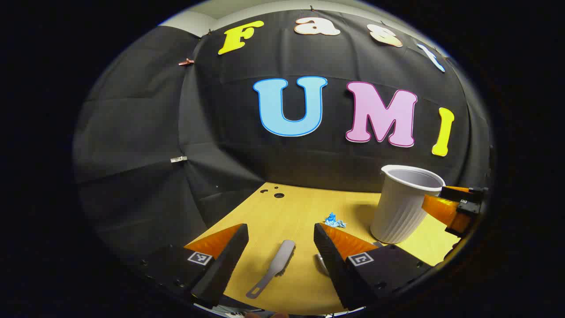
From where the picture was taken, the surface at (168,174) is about 49.3 cm away.
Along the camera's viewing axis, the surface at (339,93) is 47.9 cm out.
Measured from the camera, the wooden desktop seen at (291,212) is 53.9 cm away.
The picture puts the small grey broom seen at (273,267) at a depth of 24.2 cm.
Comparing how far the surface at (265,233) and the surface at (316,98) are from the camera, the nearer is the surface at (265,233).
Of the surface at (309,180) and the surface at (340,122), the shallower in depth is the surface at (340,122).
